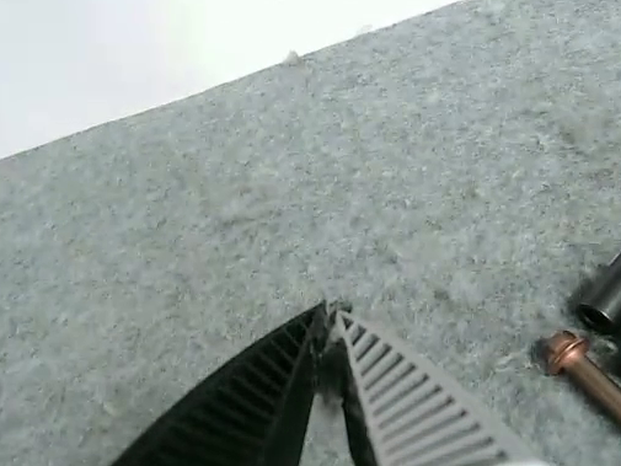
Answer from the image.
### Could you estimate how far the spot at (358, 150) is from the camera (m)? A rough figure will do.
0.35

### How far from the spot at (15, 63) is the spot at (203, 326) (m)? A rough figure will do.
0.29

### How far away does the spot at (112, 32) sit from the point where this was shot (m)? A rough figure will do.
0.43

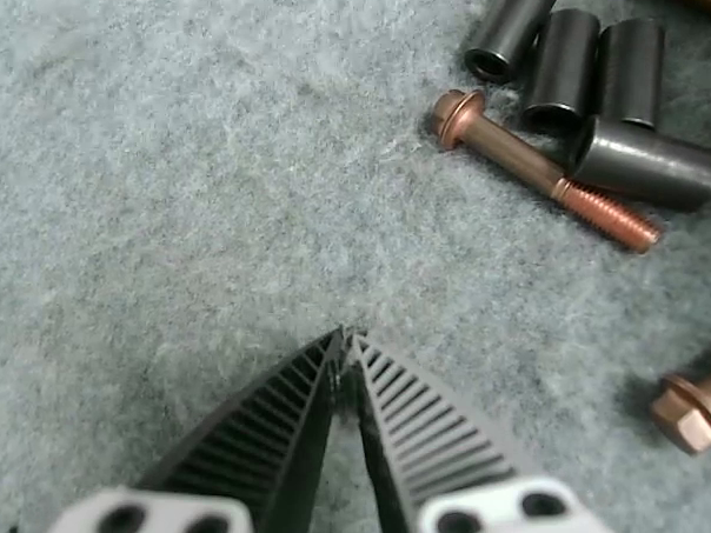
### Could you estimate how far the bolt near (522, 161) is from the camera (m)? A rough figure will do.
0.15

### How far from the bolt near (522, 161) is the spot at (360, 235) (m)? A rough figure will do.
0.05

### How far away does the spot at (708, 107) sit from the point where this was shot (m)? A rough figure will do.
0.15

